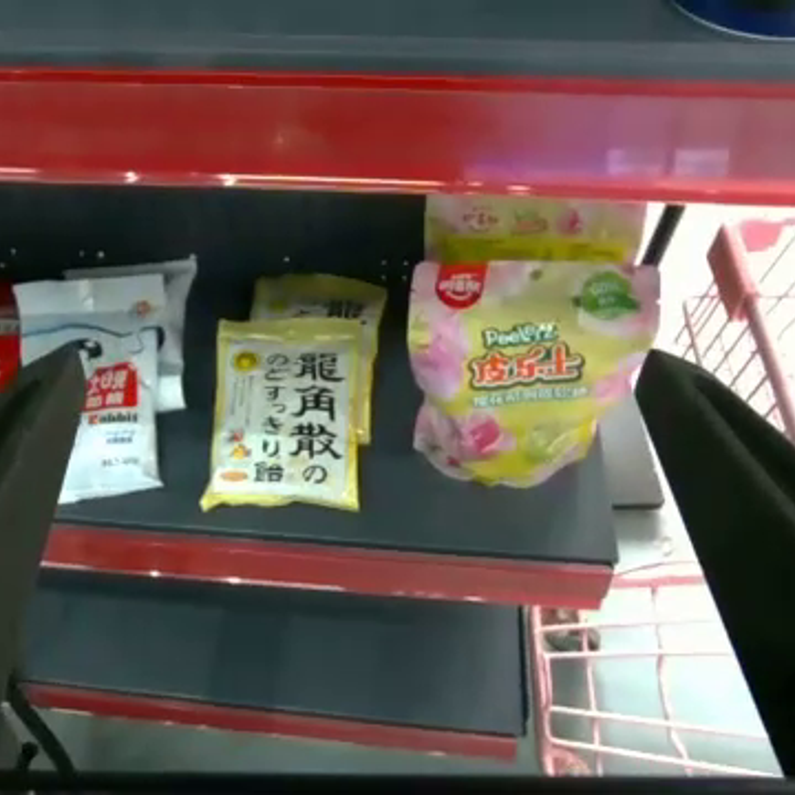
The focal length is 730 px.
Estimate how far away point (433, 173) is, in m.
0.258
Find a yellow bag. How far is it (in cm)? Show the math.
Location: (288, 361)
Edges: (214, 413), (351, 415)
Apparent span = √((351 - 214)² + (415 - 413)²) = 137 px
True span ≈ 12.0 cm
Distance from the camera = focal length · true span / apparent span = 730 · 12.0 / 137 = 63.9 cm
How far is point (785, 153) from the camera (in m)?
0.245
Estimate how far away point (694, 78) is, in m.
0.237
